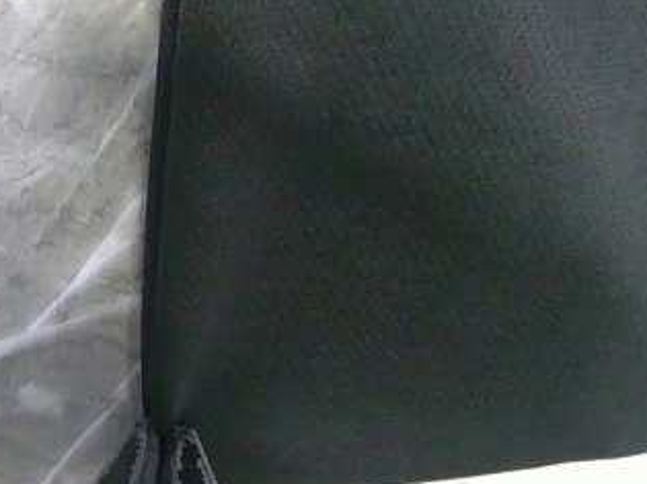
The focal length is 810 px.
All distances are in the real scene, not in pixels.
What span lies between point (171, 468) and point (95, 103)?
0.057m

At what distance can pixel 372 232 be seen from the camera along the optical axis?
0.149 meters

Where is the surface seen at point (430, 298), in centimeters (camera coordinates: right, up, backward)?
(2.0, -1.1, -16.0)

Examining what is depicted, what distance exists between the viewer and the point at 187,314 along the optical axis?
140 millimetres

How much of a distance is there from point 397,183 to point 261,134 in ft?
0.089

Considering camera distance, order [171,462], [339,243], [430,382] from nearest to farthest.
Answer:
[171,462] → [339,243] → [430,382]

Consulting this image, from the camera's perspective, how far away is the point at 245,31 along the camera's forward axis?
5.06 inches

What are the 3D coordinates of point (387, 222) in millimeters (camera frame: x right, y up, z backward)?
(11, 3, -150)

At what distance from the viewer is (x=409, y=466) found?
179 millimetres

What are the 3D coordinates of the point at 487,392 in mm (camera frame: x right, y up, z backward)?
(35, -33, -176)

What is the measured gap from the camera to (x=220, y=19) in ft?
0.416

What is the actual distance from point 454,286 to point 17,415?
0.281 feet

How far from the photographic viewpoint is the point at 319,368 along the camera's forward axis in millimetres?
154

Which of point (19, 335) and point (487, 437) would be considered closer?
point (19, 335)

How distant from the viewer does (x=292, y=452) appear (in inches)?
6.28

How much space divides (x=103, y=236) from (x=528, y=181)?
7.9 cm

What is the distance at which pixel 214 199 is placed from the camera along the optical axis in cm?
13.6

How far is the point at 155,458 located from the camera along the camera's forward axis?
11.9cm

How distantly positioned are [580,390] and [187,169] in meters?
0.109

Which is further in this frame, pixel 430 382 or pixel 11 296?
pixel 430 382

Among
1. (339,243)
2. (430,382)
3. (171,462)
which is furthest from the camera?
(430,382)

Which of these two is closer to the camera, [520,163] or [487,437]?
[520,163]

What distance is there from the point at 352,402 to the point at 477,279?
34 millimetres
